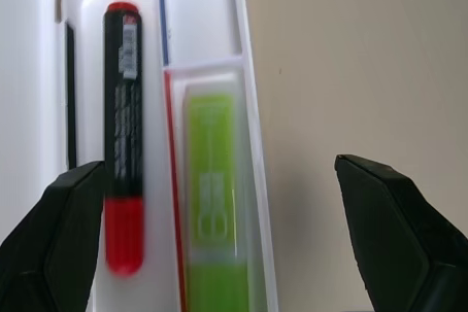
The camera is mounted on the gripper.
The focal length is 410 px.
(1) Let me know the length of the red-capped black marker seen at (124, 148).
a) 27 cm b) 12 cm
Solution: b
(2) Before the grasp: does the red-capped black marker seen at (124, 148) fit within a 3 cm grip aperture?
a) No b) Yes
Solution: b
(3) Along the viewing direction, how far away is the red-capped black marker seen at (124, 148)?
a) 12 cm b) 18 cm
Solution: b
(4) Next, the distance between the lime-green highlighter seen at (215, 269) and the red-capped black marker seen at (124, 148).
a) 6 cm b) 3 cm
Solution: a
